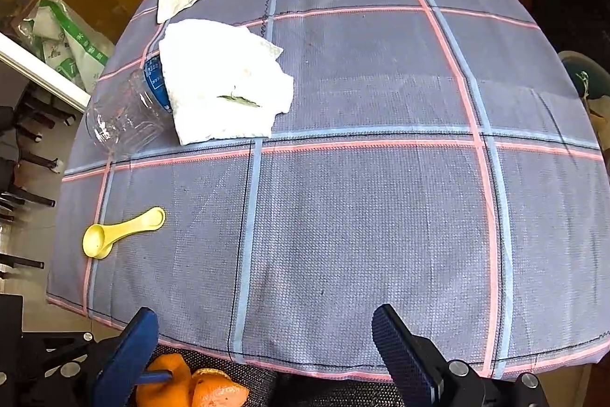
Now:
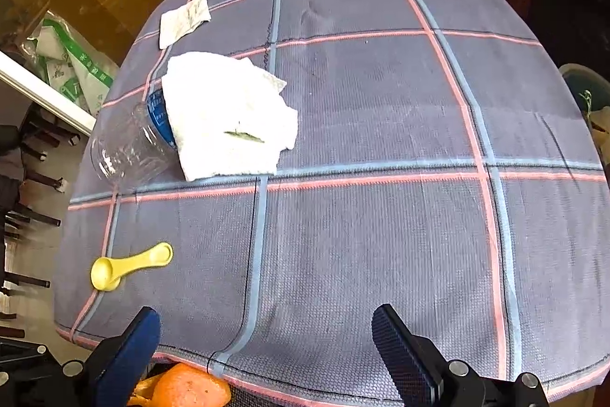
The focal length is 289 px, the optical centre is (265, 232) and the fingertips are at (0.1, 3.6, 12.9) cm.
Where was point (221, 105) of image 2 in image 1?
[218, 69]
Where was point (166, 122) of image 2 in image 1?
[162, 86]
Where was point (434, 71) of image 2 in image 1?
[431, 44]
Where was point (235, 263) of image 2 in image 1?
[228, 225]
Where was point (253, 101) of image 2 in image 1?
[249, 66]
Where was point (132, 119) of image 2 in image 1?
[128, 87]
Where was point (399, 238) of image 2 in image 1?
[395, 201]
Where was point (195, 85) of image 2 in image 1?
[192, 49]
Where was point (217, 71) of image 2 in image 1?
[214, 37]
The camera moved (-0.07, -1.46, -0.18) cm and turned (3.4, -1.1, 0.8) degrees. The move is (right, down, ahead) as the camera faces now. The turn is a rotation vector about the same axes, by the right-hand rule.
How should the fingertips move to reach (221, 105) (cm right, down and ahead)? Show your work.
Same point in image 1: (218, 69)
Lens distortion: too large to triangulate
Depth by eye ≈ 19.4 cm
Right of the camera ≈ -3.2 cm
Down from the camera ≈ -9.2 cm
Offset = (right, down, depth) - fingertips = (-3.2, -9.2, 19.4) - (0.1, 3.6, 12.9) = (-3.3, -12.8, 6.5) cm
Between the fingers? no
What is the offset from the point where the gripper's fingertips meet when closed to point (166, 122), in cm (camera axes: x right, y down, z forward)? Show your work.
Same point in image 1: (162, 86)
Lens distortion: too large to triangulate
Depth by eye ≈ 19.7 cm
Right of the camera ≈ -7.5 cm
Down from the camera ≈ -8.3 cm
Offset = (right, down, depth) - fingertips = (-7.5, -8.3, 19.7) - (0.1, 3.6, 12.9) = (-7.6, -11.9, 6.8) cm
Between the fingers? no
